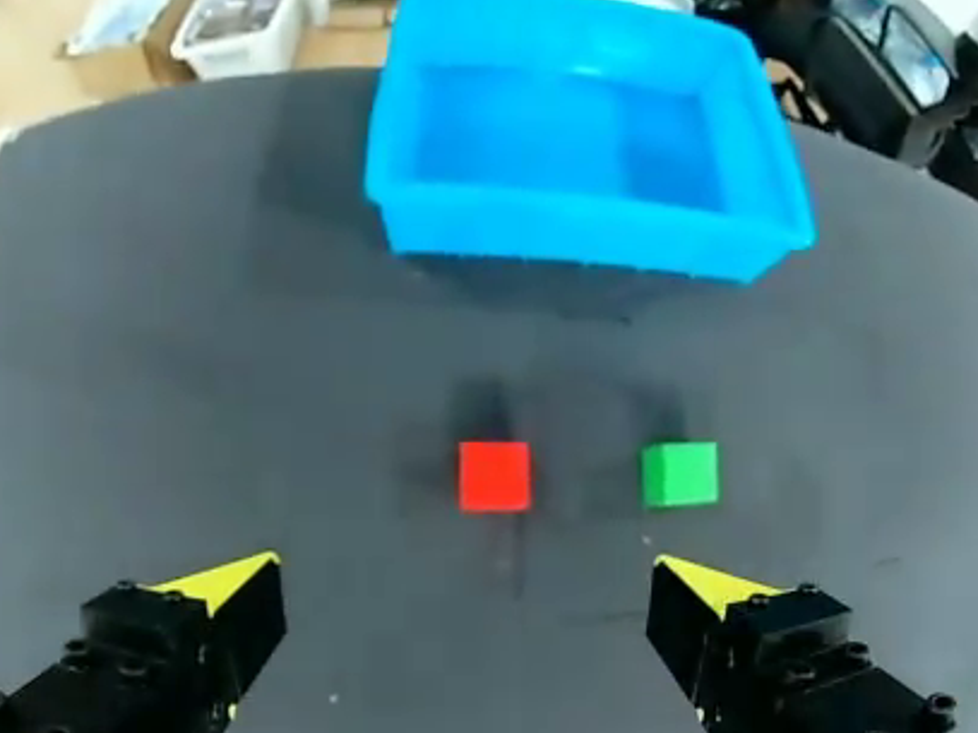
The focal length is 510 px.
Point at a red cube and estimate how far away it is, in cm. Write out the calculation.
Location: (496, 467)
Edge pixels: (495, 443), (495, 513)
Apparent size = 513 - 443 = 70 px
True size: about 3.2 cm
Distance = focal length * true size / apparent size = 510 * 3.2 / 70 = 23.3 cm
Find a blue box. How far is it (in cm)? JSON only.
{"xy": [549, 126], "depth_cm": 29.8}
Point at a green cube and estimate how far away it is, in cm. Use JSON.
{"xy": [676, 467], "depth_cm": 22.9}
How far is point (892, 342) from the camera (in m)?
0.28
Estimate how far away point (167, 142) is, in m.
0.29
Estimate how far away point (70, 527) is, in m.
0.23
